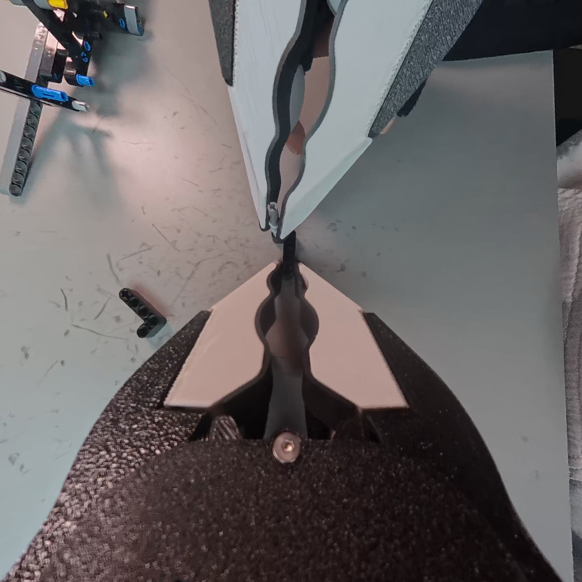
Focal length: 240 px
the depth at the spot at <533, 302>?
That's 0.151 m.

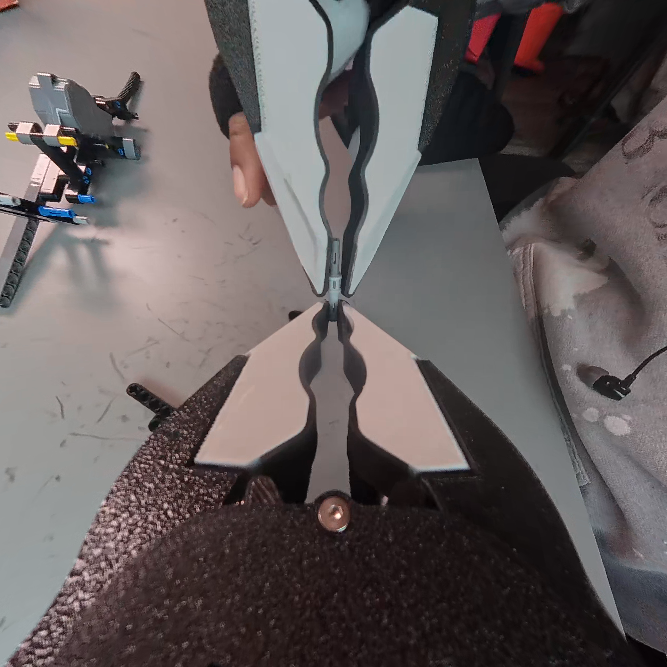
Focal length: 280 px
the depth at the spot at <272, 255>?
That's 0.214 m.

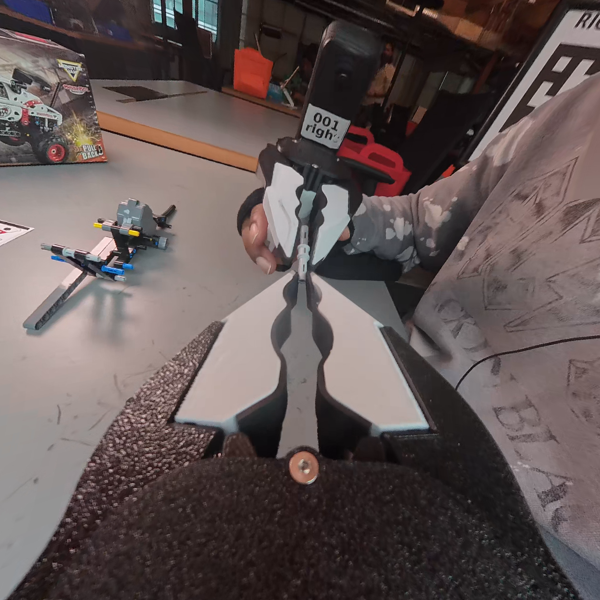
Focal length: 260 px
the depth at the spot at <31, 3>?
That's 1.861 m.

